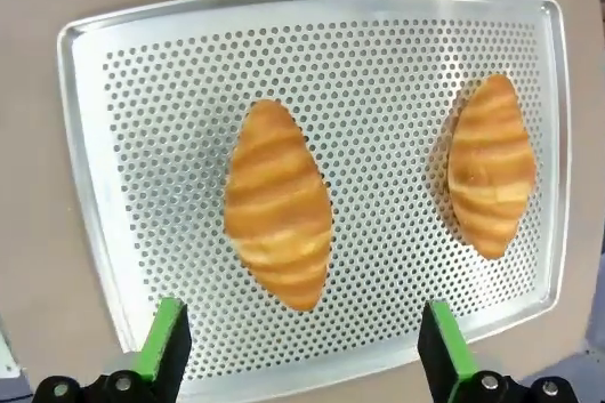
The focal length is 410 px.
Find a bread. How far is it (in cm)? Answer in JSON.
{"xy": [276, 198], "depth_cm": 24.6}
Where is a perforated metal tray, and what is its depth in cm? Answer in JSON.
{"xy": [373, 66], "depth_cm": 28.6}
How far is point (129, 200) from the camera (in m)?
0.269
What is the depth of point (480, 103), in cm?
28.6
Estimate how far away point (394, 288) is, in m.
0.326
